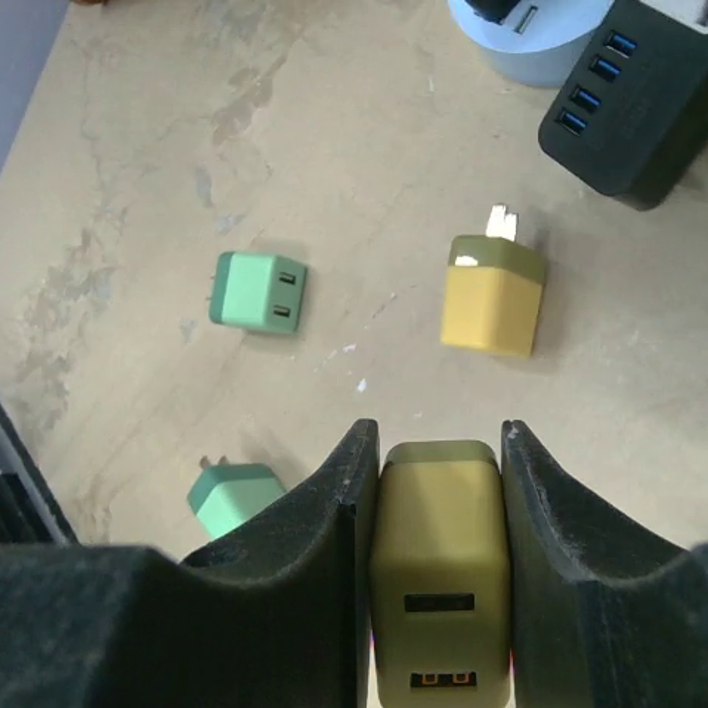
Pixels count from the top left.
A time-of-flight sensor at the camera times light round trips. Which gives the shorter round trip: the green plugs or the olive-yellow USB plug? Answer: The olive-yellow USB plug.
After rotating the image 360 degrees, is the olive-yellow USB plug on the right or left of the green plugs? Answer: Right.
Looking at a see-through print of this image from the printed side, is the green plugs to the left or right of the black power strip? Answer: Left.
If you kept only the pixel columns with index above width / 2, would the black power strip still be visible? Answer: Yes.
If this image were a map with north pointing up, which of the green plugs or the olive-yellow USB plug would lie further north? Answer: The green plugs.
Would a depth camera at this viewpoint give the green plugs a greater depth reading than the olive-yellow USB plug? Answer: Yes.
